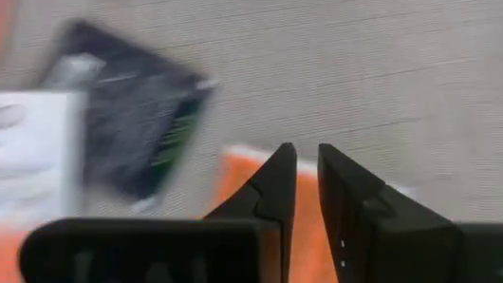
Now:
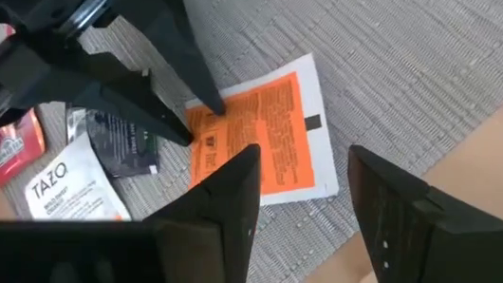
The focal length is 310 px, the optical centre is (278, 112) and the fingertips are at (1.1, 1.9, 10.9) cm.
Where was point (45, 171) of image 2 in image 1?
out of view
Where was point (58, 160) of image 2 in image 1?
[16, 98]
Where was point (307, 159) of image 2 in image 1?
out of view
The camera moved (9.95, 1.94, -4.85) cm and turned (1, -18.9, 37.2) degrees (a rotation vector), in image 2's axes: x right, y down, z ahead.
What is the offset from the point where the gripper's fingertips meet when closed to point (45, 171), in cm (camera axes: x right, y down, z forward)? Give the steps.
In image 1: out of view, so can't triangulate
Estimated depth: about 20.8 cm
Right of the camera: about -15.9 cm
Down from the camera: about 4.0 cm
From the fingertips = (right, down, depth) - fingertips = (-15.9, 4.0, 20.8) - (1.1, 1.9, 10.9) = (-17.0, 2.1, 9.9) cm
Between the fingers? no
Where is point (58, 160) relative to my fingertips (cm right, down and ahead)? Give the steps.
In image 1: (16, 98)
Lens distortion: small
With the camera's turn undone = (16, 98) rotated by (-1, 18.9, -37.2) degrees = (188, 210)
Shift in x = 188 - 58 = 130 px
Pixels from centre = 188 - 278 = -90 px
Depth = (focal length * move right - pixels from centre * move ahead) / shift = (310 * 9.95 - (-90) * (-4.85)) / 130 = (3084.5 - 436.5) / 130 = 2648 / 130 = 20.4 cm
Right of the camera: about -14.7 cm
Down from the camera: about 3.1 cm
From the fingertips = (right, down, depth) - fingertips = (-14.7, 3.1, 20.4) - (1.1, 1.9, 10.9) = (-15.8, 1.2, 9.5) cm
Between the fingers? no
